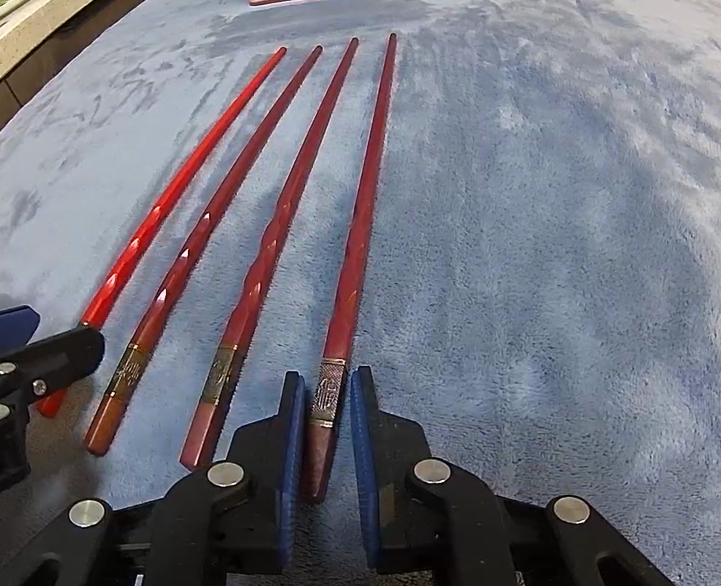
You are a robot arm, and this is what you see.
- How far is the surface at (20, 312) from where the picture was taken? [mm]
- The depth is 149mm.
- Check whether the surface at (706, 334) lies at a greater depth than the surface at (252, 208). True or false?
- False.
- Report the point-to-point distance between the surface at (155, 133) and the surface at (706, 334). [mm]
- It comes to 271mm.
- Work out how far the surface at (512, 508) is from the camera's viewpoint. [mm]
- Somewhere near 74mm.
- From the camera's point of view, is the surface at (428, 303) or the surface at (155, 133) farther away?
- Farther: the surface at (155, 133)
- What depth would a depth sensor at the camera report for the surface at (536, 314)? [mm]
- It's about 126mm away.
